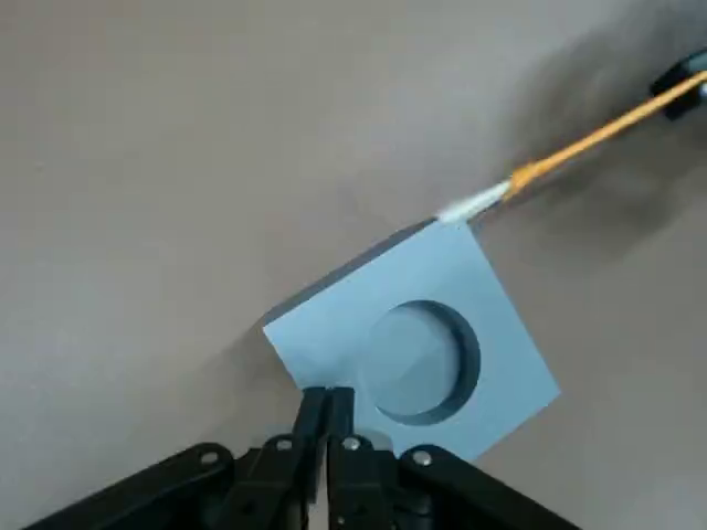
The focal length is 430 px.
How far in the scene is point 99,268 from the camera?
0.714ft

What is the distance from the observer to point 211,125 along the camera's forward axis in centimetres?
22.6

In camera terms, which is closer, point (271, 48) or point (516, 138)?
point (271, 48)

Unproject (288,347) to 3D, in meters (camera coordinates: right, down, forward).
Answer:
(-0.024, 0.028, 0.156)

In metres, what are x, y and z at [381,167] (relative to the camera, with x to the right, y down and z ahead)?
(0.015, -0.058, 0.241)

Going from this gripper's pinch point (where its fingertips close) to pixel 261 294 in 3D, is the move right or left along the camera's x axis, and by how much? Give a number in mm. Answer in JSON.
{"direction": "left", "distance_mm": 42}

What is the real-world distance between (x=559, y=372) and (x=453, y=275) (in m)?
0.141

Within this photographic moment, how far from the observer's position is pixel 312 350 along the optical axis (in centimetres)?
15.7

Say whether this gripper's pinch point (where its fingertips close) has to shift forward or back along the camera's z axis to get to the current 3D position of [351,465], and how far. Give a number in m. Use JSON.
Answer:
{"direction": "back", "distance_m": 0.057}

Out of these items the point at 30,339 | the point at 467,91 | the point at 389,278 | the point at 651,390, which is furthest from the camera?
the point at 651,390

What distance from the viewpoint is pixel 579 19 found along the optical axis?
26.1 cm

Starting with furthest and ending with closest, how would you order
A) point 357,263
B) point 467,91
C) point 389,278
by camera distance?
point 467,91 > point 357,263 > point 389,278

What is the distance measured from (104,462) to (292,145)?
19.2 centimetres

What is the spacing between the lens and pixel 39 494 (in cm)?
21.3

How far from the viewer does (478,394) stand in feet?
0.547

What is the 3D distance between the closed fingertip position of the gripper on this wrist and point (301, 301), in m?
0.042

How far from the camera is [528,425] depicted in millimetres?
256

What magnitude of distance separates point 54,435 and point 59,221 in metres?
0.108

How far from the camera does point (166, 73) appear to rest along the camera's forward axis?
0.222 metres

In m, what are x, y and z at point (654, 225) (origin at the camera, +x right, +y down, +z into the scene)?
(0.190, -0.029, 0.270)

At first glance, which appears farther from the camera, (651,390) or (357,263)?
(651,390)

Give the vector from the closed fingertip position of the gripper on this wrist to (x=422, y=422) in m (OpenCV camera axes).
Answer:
(0.035, 0.009, 0.012)

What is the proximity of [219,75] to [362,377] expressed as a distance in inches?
6.90

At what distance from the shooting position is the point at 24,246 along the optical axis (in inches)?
8.34

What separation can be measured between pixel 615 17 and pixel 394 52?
146mm

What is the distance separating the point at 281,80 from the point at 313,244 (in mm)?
91
